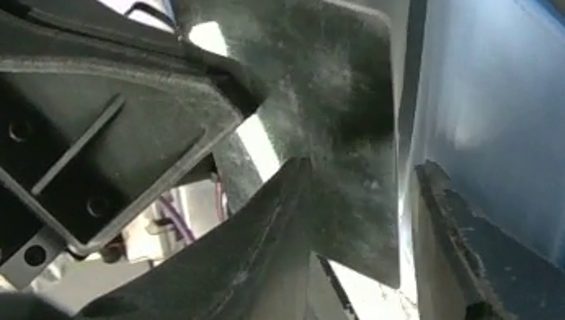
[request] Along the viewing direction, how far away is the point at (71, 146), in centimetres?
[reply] 20.2 cm
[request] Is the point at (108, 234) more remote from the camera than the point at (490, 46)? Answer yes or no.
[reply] yes
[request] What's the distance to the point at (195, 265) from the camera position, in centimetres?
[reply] 9.1 cm
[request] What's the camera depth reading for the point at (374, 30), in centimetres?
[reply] 12.8 cm
